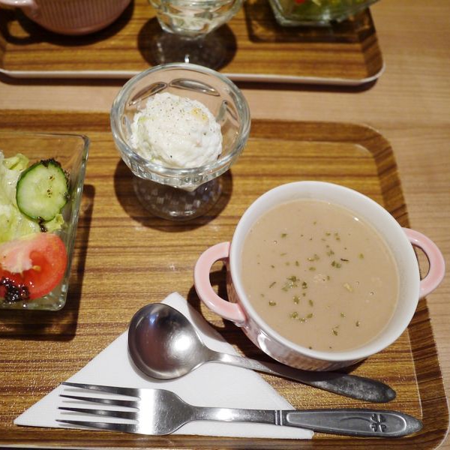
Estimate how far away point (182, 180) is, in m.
0.279
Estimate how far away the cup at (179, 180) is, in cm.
31.5
